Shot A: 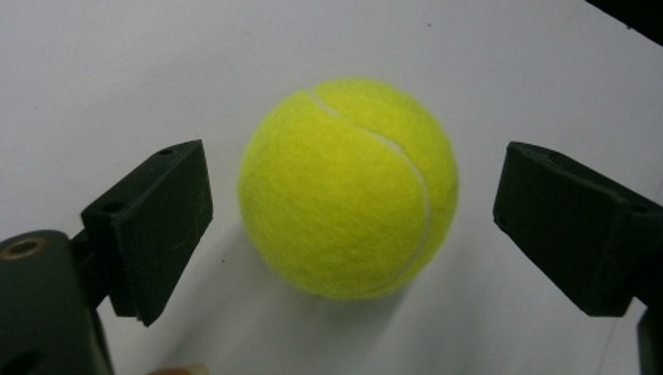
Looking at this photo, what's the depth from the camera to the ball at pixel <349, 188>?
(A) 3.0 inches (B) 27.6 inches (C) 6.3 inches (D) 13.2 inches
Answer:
A
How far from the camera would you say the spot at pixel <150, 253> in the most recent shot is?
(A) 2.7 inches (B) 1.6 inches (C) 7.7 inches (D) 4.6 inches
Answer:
A
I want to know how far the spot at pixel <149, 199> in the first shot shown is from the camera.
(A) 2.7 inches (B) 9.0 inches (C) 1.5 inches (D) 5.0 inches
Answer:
A
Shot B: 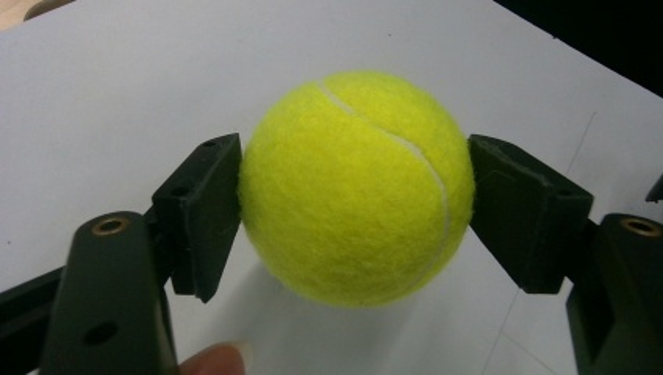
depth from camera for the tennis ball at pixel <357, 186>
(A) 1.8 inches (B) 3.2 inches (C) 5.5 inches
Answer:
B
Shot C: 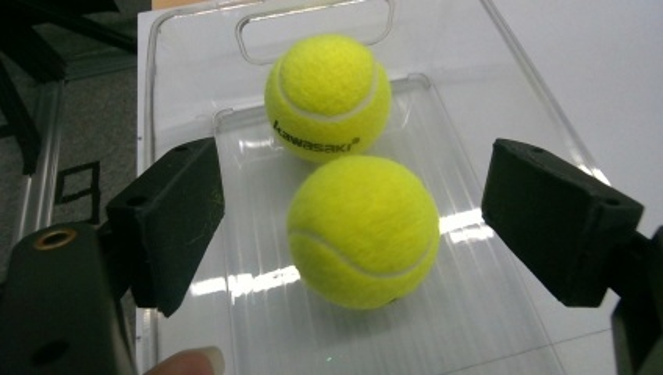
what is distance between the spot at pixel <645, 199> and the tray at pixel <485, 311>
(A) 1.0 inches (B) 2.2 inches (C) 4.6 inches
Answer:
C
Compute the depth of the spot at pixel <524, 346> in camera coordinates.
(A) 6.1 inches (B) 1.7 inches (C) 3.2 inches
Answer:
A
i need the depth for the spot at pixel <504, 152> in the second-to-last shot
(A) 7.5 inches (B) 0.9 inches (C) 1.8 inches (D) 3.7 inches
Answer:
D
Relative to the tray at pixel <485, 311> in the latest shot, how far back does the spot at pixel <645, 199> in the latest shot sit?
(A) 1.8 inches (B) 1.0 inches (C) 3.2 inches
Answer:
B
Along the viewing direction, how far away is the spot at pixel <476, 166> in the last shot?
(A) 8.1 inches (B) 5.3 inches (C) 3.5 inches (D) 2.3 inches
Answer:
A
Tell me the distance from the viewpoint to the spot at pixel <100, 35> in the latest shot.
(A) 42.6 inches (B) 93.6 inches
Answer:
A
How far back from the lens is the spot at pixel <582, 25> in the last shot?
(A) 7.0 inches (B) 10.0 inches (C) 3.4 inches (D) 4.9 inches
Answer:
B
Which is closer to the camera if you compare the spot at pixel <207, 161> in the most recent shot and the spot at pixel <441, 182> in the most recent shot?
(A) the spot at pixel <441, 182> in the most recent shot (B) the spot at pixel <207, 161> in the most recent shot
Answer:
B
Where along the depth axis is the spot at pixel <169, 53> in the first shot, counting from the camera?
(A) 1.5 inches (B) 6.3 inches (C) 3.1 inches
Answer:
B
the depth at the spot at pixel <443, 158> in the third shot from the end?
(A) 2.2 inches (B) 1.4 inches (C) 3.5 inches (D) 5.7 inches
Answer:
C
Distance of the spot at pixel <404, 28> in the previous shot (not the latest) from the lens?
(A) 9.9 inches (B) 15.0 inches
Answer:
A
